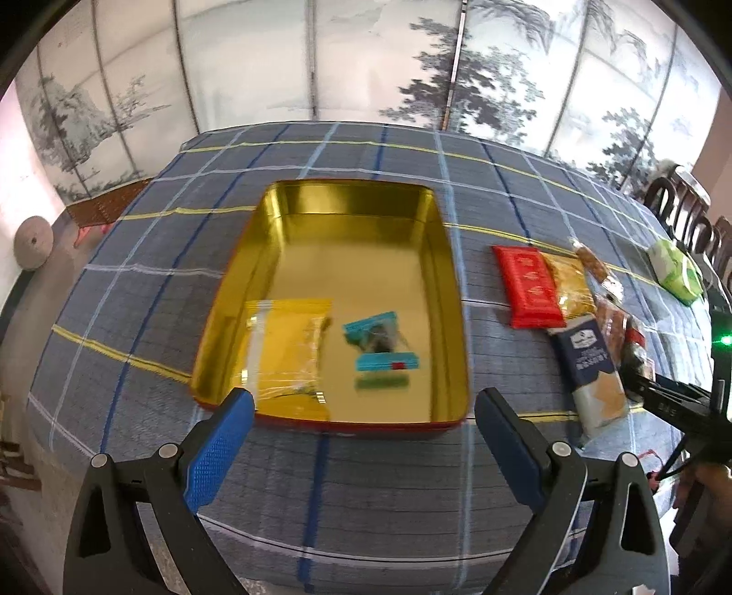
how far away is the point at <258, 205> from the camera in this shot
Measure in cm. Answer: 24.7 centimetres.
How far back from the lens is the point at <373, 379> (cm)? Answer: 21.3 centimetres.
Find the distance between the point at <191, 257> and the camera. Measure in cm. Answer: 27.5 centimetres.
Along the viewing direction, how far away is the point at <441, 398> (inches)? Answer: 8.0 inches.
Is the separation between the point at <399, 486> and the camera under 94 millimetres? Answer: No.
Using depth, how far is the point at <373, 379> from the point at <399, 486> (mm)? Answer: 84 millimetres.
